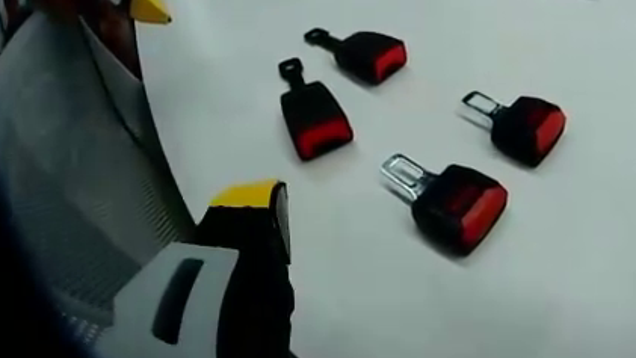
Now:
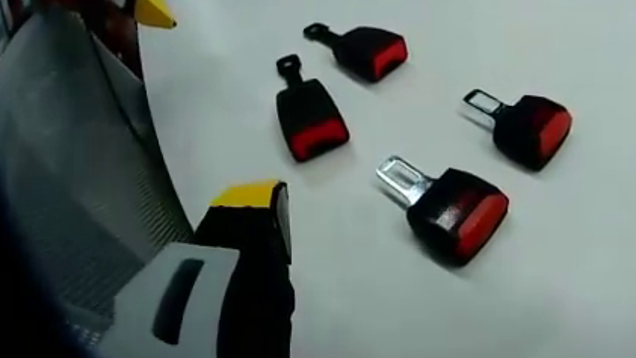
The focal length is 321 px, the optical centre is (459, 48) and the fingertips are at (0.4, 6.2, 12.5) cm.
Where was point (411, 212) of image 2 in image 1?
[415, 206]
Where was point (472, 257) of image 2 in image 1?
[474, 247]
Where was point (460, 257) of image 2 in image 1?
[463, 247]
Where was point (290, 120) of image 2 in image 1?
[296, 119]
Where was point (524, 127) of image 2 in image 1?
[521, 126]
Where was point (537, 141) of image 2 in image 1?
[533, 139]
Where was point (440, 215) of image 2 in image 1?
[442, 207]
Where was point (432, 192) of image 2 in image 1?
[435, 187]
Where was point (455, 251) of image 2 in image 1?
[459, 241]
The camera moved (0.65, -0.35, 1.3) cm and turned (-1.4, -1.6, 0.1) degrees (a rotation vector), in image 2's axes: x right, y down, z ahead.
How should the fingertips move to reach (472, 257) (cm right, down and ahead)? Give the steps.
Same point in image 1: (474, 247)
Lens distortion: too large to triangulate
Estimated depth ≈ 15.7 cm
Right of the camera ≈ 0.7 cm
Down from the camera ≈ 12.2 cm
Offset = (right, down, depth) - fingertips = (0.7, 12.2, 15.7) - (0.4, 6.2, 12.5) = (0.3, 6.0, 3.2) cm
Between the fingers? no
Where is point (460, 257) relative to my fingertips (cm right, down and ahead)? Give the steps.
Same point in image 1: (463, 247)
Lens distortion: too large to triangulate
Estimated depth ≈ 14.8 cm
Right of the camera ≈ 0.0 cm
Down from the camera ≈ 11.5 cm
Offset = (right, down, depth) - fingertips = (0.0, 11.5, 14.8) - (0.4, 6.2, 12.5) = (-0.4, 5.3, 2.3) cm
Between the fingers? no
